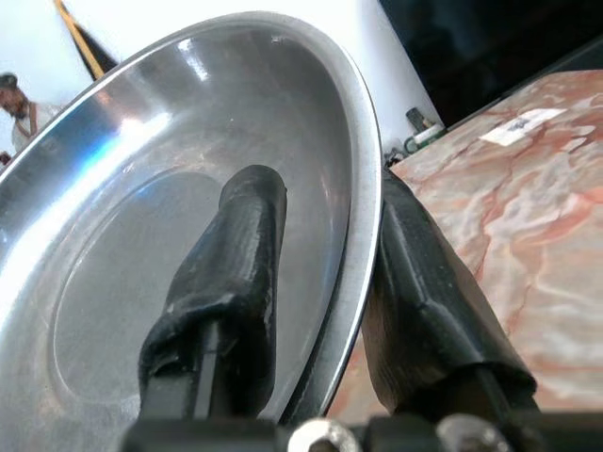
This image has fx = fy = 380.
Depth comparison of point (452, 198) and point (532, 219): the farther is point (452, 198).
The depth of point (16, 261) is 7.1 inches.
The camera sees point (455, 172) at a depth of 23.4 inches.
